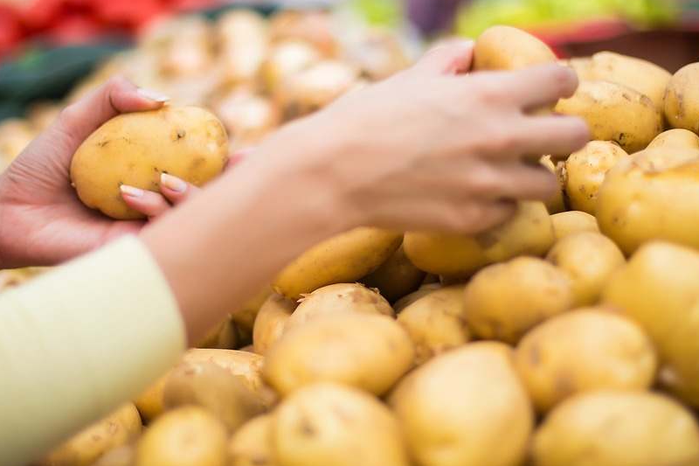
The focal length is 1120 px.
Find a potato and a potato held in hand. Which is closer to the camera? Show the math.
Potato: at (691, 322), depth ≈ 52.3 cm
Potato held in hand: at (148, 154), depth ≈ 76.7 cm
Depths: 52.3 < 76.7
Answer: potato
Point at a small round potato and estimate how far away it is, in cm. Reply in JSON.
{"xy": [466, 418], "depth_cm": 49.9}
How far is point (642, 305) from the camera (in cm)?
53.3
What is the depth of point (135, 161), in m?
0.76
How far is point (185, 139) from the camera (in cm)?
77.3
